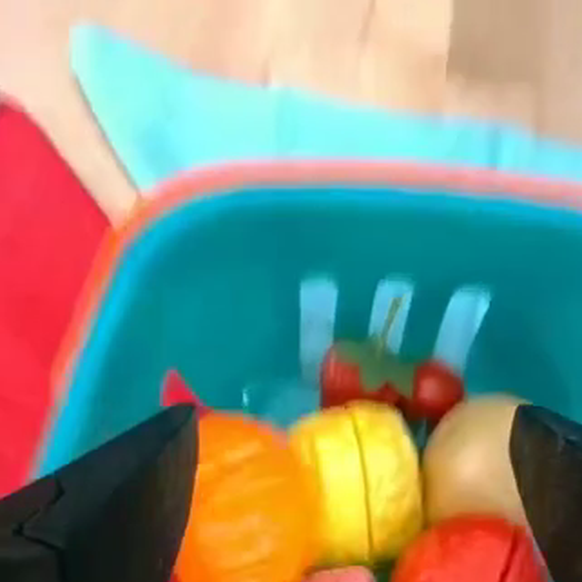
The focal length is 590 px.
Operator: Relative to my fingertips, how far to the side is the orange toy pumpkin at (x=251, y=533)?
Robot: 1.0 in left, approximately.
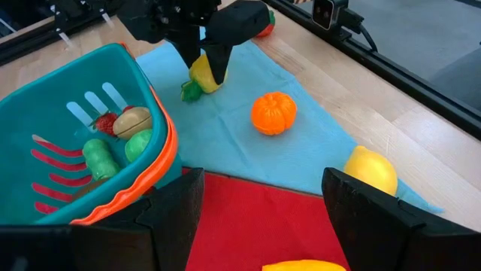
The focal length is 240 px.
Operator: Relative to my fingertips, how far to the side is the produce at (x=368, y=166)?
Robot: 3.9 in right, approximately.
